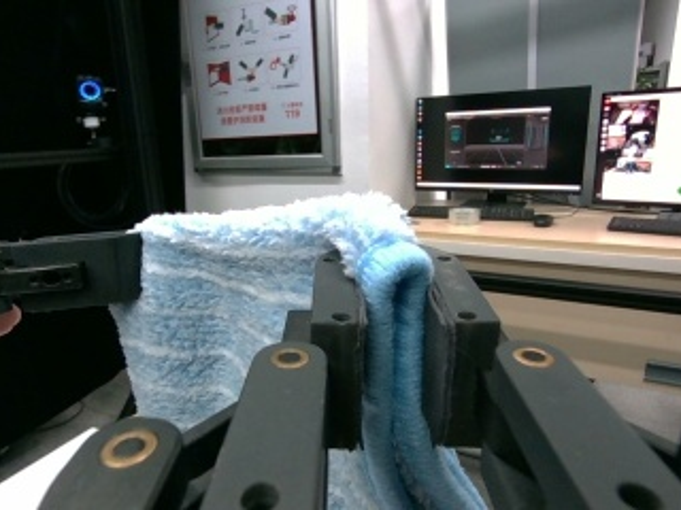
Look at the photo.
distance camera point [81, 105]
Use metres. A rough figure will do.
1.5 meters
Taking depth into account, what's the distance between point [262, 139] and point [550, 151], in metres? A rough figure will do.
1.0 meters
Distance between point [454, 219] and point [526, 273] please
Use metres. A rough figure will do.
0.3 meters
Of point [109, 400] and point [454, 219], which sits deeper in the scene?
point [109, 400]
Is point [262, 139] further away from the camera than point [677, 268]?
yes
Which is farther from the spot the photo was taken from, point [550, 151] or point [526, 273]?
point [550, 151]
